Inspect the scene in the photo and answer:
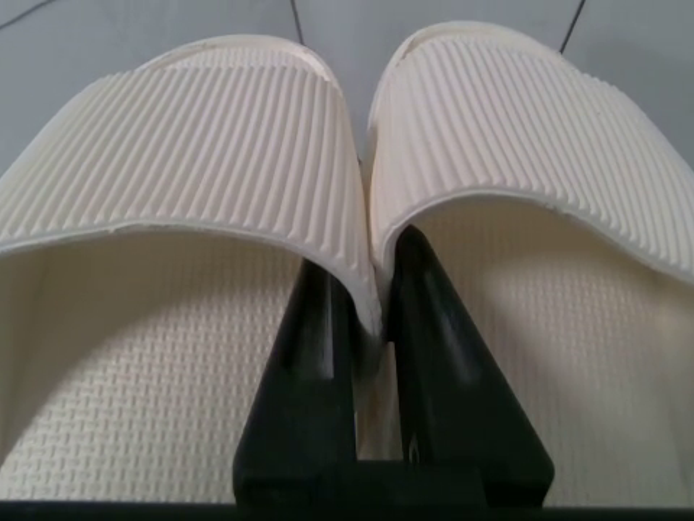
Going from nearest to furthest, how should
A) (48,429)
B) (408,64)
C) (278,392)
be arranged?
1. (278,392)
2. (48,429)
3. (408,64)

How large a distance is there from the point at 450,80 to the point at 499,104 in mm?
19

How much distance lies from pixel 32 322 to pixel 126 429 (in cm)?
3.9

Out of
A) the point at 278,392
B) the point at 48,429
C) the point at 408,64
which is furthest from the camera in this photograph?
the point at 408,64

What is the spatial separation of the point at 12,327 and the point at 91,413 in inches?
1.16

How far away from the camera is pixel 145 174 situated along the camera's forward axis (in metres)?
0.10

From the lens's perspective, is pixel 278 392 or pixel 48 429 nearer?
pixel 278 392

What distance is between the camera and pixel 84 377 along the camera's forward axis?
0.376ft

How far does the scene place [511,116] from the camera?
12.0 cm

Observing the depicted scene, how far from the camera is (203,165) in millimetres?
102

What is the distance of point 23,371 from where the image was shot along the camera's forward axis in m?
0.12

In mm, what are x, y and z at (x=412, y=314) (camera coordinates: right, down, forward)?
(12, 10, 87)

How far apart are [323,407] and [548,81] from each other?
116mm

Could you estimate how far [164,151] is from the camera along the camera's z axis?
0.10 m

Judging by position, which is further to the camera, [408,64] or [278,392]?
[408,64]

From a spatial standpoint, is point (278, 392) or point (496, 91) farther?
point (496, 91)

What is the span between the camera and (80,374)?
0.12 metres

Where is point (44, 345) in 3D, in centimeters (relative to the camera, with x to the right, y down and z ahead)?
(-7.8, 2.2, 11.7)

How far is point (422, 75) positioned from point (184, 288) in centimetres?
9.3

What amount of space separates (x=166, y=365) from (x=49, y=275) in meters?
0.04

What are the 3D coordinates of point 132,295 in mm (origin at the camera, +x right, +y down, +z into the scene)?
(-56, 9, 119)

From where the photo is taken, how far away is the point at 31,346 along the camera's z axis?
0.383 ft

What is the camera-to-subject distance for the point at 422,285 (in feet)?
0.30
